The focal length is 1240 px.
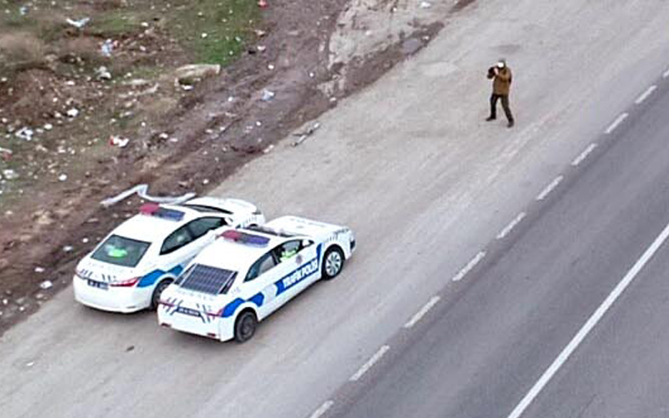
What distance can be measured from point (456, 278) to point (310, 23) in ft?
42.6

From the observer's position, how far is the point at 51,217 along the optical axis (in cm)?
2442

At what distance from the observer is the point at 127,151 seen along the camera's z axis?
87.9ft

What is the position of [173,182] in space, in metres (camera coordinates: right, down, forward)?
(-3.32, -0.55, 25.45)

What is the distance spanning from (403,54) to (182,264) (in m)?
11.2

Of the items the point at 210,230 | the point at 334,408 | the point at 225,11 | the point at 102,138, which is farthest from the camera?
the point at 225,11

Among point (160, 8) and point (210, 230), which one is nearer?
point (210, 230)

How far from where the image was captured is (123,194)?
25077mm

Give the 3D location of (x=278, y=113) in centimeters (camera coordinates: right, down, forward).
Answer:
(-128, -217, 2814)

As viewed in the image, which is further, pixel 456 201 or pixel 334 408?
pixel 456 201

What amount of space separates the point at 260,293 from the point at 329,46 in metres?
12.5

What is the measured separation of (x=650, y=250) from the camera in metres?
21.3

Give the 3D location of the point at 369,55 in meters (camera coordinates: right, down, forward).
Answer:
(0.86, -3.80, 30.59)

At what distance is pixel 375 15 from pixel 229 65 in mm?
4511

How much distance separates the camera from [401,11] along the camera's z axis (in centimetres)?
3272

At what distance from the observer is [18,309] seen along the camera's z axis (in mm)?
21696

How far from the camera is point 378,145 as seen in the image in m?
26.3

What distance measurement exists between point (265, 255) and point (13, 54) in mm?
12960

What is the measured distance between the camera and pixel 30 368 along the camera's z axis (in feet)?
65.4

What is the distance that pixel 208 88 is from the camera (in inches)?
1154

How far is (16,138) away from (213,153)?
457 centimetres

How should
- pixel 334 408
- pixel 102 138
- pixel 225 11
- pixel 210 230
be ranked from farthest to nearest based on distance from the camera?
pixel 225 11 > pixel 102 138 > pixel 210 230 > pixel 334 408

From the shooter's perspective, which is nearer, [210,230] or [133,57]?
[210,230]
